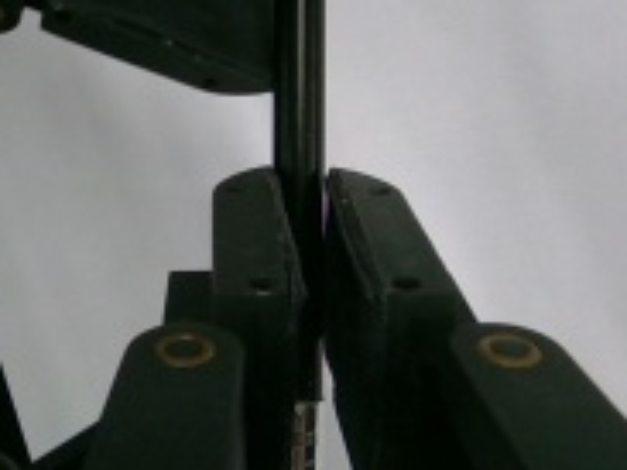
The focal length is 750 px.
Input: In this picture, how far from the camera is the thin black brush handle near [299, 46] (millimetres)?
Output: Roughly 87 millimetres from the viewpoint.
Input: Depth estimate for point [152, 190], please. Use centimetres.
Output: 20.5 centimetres, roughly.
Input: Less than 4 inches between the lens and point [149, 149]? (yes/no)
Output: no
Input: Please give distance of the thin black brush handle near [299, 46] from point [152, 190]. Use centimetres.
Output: I'd say 12.7 centimetres.
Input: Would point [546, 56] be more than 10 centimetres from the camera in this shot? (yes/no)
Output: yes
